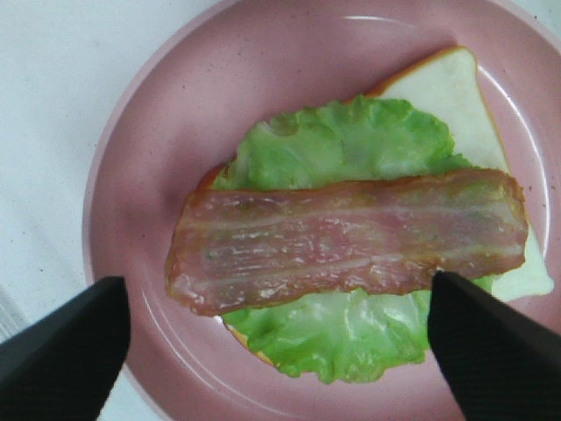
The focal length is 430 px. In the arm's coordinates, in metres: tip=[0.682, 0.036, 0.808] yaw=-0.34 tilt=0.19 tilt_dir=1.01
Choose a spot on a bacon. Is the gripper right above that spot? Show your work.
Bacon: pixel (248, 249)
Where the gripper would land: (273, 266)
Gap right in the picture ~ -0.008 m
Gap up in the picture ~ 0.006 m
Picture right, in the arm's axes = (cos(yaw), sin(yaw)) = (cos(-0.34), sin(-0.34)) = (0.943, -0.333)
Picture up, in the arm's axes = (-sin(yaw), cos(yaw)) = (0.333, 0.943)
Move = gap right * picture right + gap up * picture up = -0.008 * (0.943, -0.333) + 0.006 * (0.333, 0.943) = (-0.006, 0.008) m
New position = tip + move = (0.682, 0.036) + (-0.006, 0.008) = (0.676, 0.044) m
Length of the move = sqrt((-0.006)**2 + 0.008**2) = 0.010 m
Lined up (within 0.02 m)? 0.010 < 0.02, so yes
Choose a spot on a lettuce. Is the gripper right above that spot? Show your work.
Lettuce: pixel (345, 337)
Where the gripper would land: (273, 266)
Gap right in the picture ~ 0.032 m
Gap up in the picture ~ -0.035 m
Picture right, in the arm's axes = (cos(yaw), sin(yaw)) = (cos(-0.34), sin(-0.34)) = (0.943, -0.333)
Picture up, in the arm's axes = (-sin(yaw), cos(yaw)) = (0.333, 0.943)
Move = gap right * picture right + gap up * picture up = 0.032 * (0.943, -0.333) + (-0.035) * (0.333, 0.943) = (0.019, -0.044) m
New position = tip + move = (0.682, 0.036) + (0.019, -0.044) = (0.701, -0.008) m
Length of the move = sqrt(0.019**2 + (-0.044)**2) = 0.048 m
Lined up (within 0.02 m)? 0.048 >= 0.02, so no
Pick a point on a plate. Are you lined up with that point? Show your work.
Plate: pixel (252, 60)
Where the gripper would land: (273, 266)
Gap right in the picture ~ -0.008 m
Gap up in the picture ~ 0.074 m
Picture right, in the arm's axes = (cos(yaw), sin(yaw)) = (cos(-0.34), sin(-0.34)) = (0.943, -0.333)
Picture up, in the arm's axes = (-sin(yaw), cos(yaw)) = (0.333, 0.943)
Move = gap right * picture right + gap up * picture up = -0.008 * (0.943, -0.333) + 0.074 * (0.333, 0.943) = (0.017, 0.072) m
New position = tip + move = (0.682, 0.036) + (0.017, 0.072) = (0.699, 0.108) m
Length of the move = sqrt(0.017**2 + 0.072**2) = 0.074 m
Lined up (within 0.02 m)? 0.074 >= 0.02, so no
